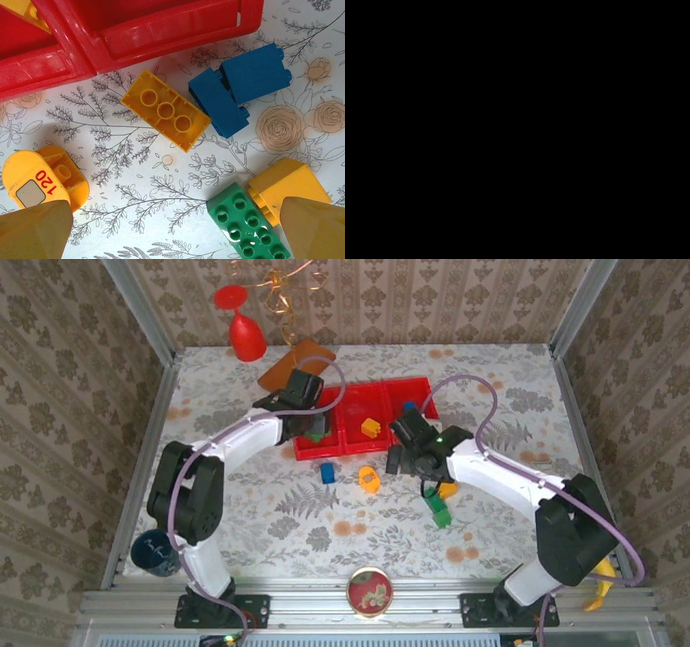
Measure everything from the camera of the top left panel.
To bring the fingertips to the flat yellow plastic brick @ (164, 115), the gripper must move 0.008 m to the left, 0.013 m up and 0.081 m forward.
